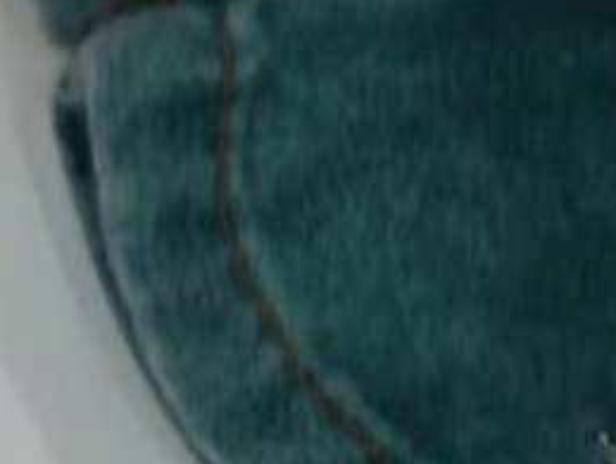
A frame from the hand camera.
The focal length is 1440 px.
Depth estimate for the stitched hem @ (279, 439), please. I'd estimate 16.8cm.
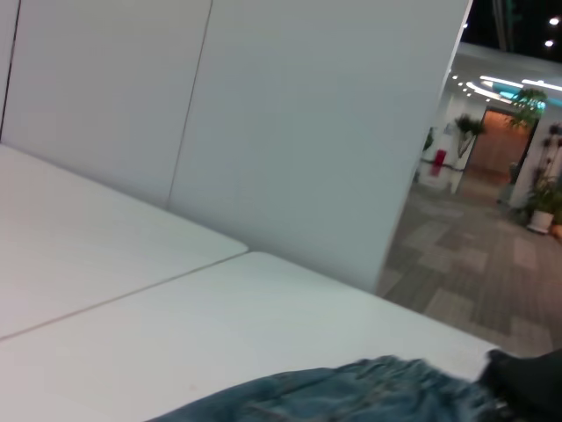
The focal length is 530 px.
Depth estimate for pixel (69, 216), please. I'd estimate 77.2cm.
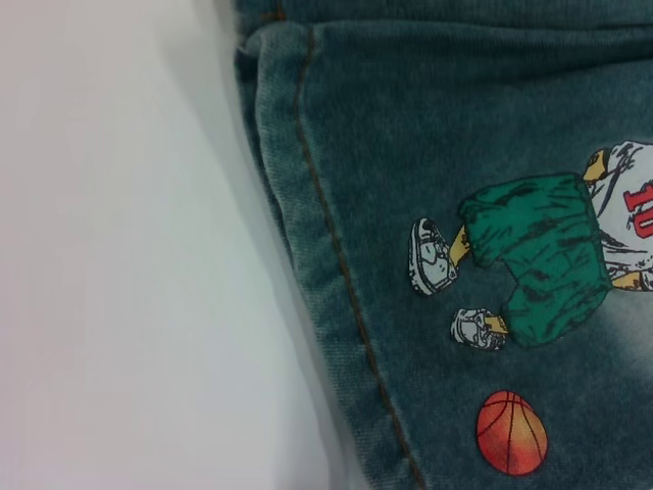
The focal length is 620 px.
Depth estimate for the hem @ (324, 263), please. I'd estimate 18.8cm.
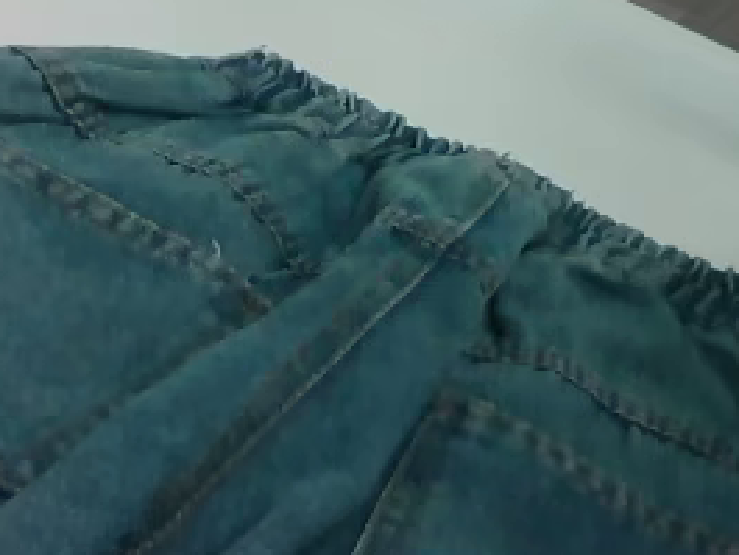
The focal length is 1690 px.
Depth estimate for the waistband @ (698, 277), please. I'd estimate 50.4cm.
